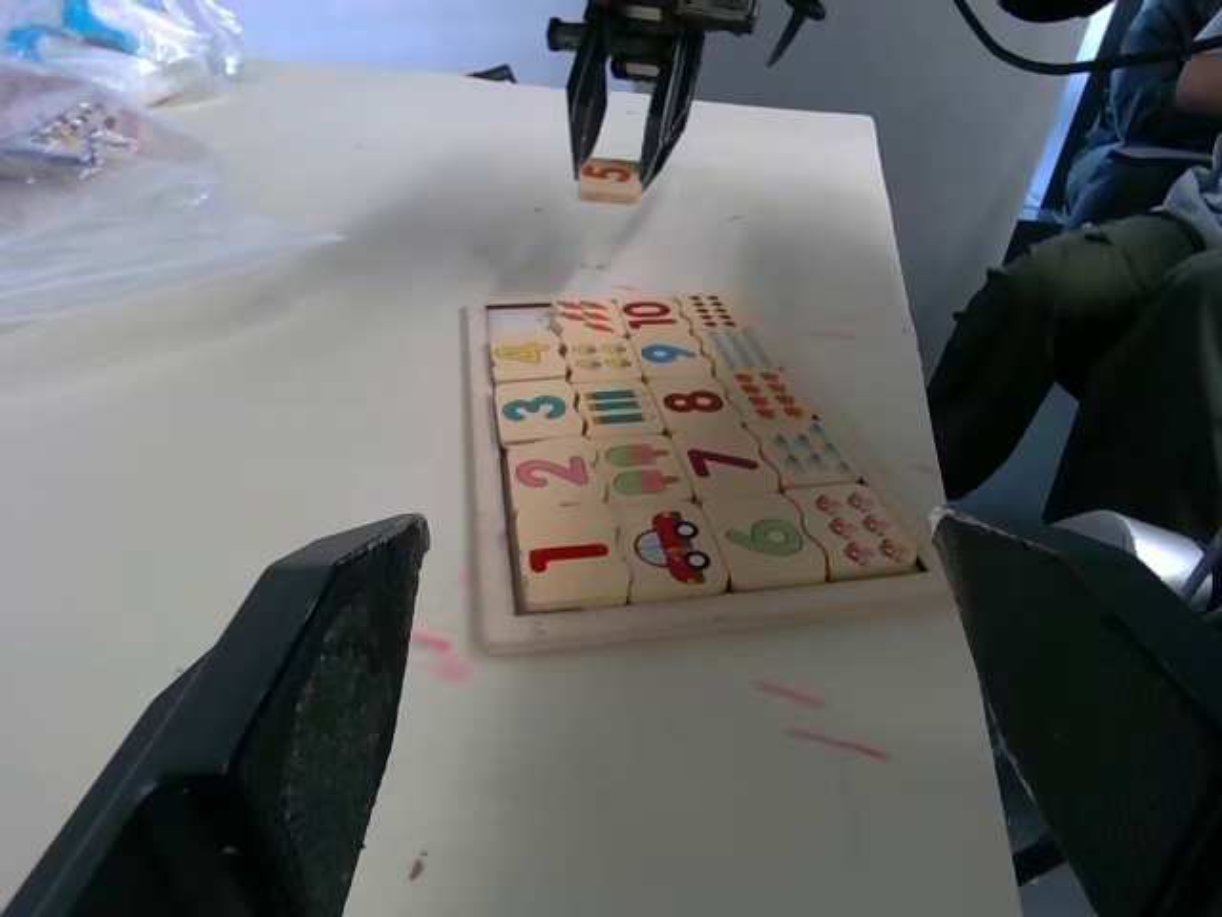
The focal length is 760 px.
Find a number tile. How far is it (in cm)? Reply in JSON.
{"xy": [569, 564], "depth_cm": 20.2}
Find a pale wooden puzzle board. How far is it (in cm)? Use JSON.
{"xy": [510, 629], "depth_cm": 18.6}
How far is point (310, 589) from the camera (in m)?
0.07
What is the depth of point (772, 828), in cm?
15.1
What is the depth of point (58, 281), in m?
0.32
